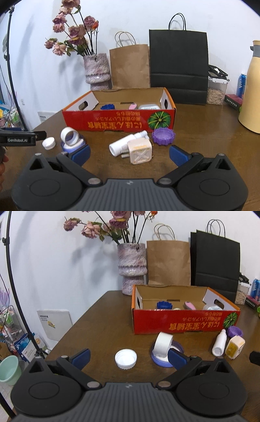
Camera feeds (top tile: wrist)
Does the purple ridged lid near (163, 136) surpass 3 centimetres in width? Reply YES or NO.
YES.
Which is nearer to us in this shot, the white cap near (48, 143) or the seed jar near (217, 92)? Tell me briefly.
The white cap, by the look of it.
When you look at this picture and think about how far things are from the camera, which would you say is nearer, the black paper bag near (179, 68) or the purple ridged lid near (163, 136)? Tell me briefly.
It's the purple ridged lid.
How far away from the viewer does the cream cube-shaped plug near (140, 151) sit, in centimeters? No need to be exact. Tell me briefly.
It's about 22 centimetres away.
